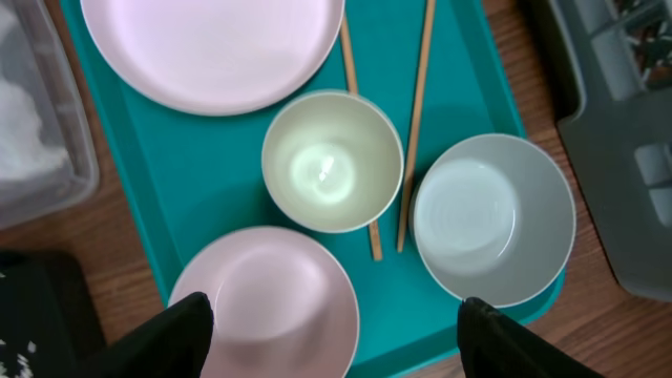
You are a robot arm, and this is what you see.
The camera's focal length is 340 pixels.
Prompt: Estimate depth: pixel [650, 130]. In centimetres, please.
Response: Approximately 23 cm

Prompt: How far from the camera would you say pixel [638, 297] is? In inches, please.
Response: Approximately 12 in

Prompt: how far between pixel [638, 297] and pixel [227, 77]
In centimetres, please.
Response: Approximately 39 cm

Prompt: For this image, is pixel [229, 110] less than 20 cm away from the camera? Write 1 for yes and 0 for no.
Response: 0

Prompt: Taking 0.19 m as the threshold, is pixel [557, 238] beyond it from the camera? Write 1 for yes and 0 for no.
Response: 1

